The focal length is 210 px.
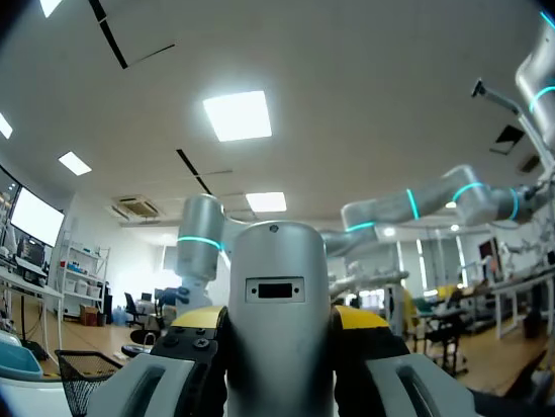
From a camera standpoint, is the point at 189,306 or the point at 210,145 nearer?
the point at 189,306

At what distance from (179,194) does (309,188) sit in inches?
84.58

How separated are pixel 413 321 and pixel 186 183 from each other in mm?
3688

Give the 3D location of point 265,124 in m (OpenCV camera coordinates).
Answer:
(-0.126, -0.846, 2.059)

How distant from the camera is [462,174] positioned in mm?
457

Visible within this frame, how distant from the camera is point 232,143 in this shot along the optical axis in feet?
7.725

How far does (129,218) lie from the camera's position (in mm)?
4122

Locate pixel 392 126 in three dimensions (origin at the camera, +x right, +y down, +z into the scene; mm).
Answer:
(1262, -926, 2000)

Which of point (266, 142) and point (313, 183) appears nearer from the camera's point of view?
point (266, 142)

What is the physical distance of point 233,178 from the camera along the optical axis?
2.993 metres

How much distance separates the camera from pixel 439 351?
1.665 m

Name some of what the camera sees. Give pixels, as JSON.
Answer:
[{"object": "silver probe", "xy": [276, 268]}]

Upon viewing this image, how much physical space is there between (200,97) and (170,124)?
52.0cm

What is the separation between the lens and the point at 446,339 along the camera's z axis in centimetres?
135.1

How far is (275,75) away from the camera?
1603 mm

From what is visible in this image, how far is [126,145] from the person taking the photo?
2.164 m

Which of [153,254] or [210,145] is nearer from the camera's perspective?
[210,145]

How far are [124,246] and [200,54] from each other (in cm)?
490.6
